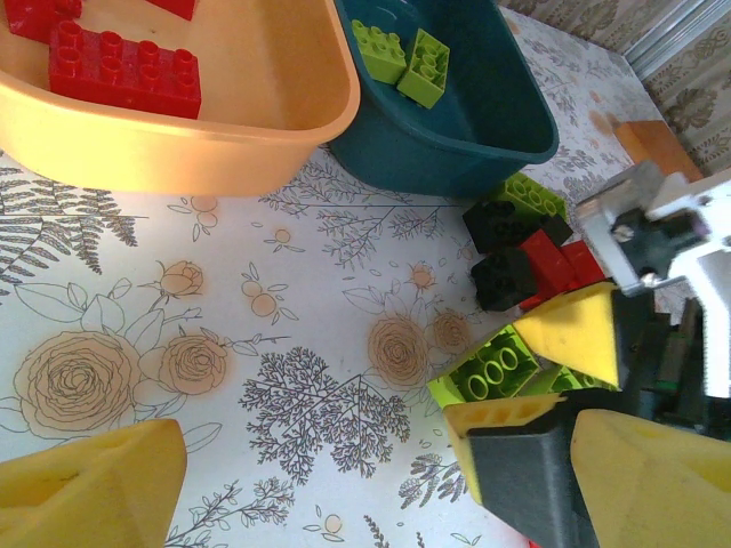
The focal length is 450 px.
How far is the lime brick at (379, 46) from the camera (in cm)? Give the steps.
Real size ~ 4.1 cm
Opposite edges: (372, 27), (393, 82)
Size in pixels = sqrt((393 - 372)**2 + (82 - 27)**2) = 59 px
Distance from the camera = focal length * real size / size in pixels = 450 * 4.1 / 59 = 31.3 cm
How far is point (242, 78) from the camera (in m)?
0.270
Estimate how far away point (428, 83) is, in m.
0.331
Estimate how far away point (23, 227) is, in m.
0.180
